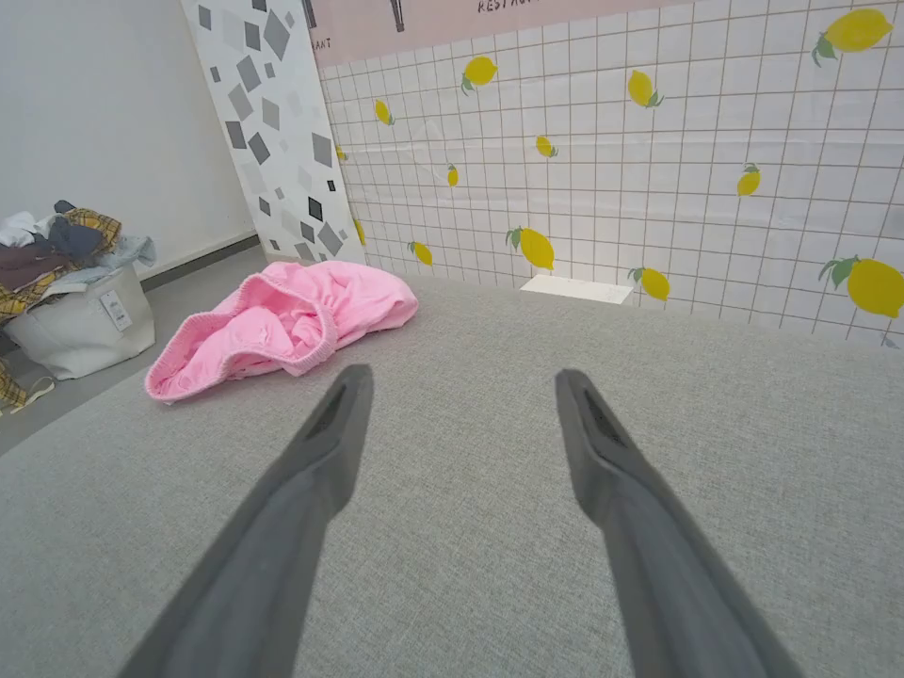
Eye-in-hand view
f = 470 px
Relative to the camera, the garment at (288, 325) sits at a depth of 42 cm.
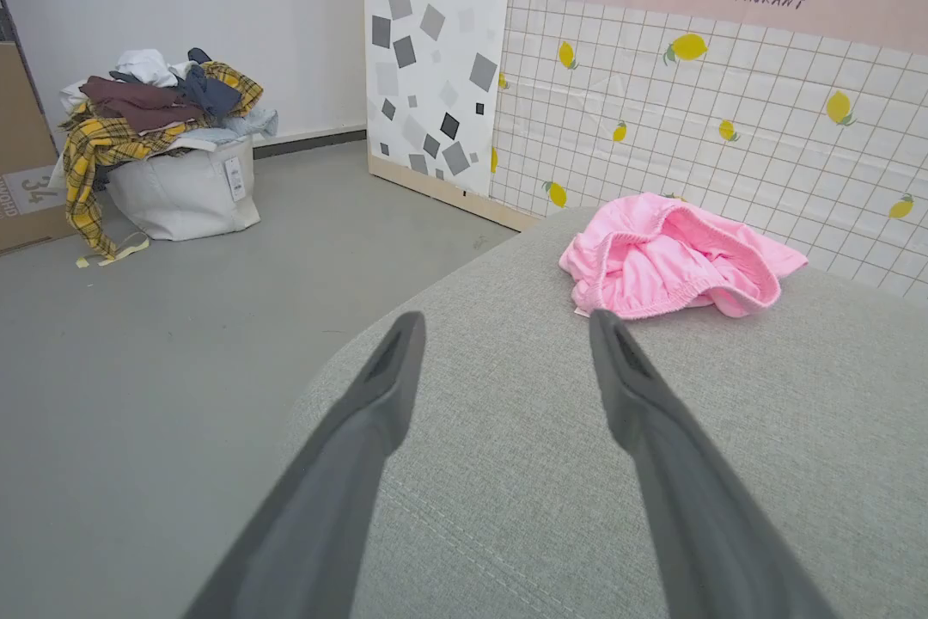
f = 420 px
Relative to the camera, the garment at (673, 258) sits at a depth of 36 cm.
